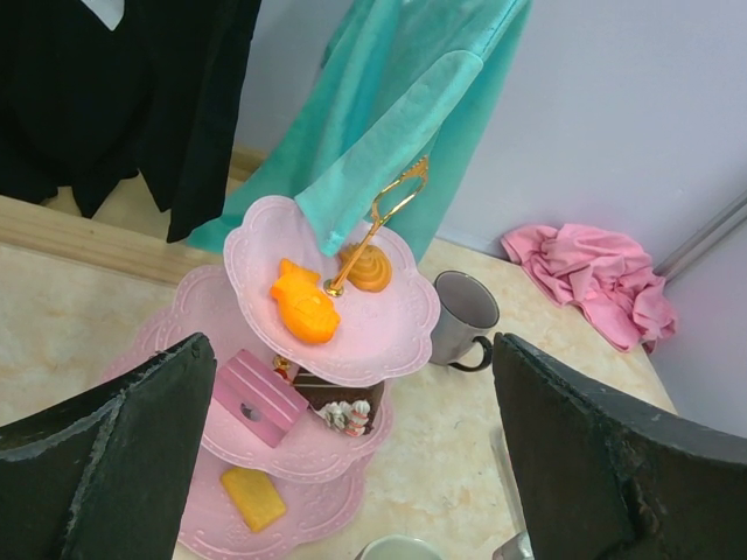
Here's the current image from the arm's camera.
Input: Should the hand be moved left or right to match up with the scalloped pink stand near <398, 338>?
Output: That's right.
